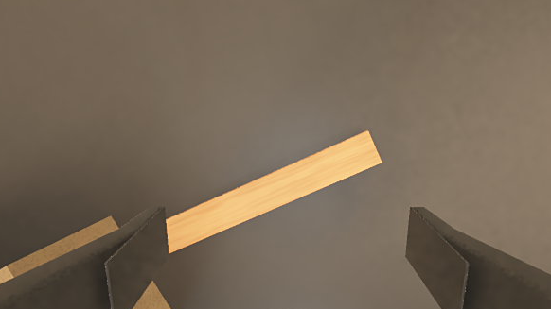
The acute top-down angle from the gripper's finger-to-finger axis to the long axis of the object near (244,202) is 25°.
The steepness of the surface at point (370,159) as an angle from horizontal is 0°.
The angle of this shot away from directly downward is 9°.
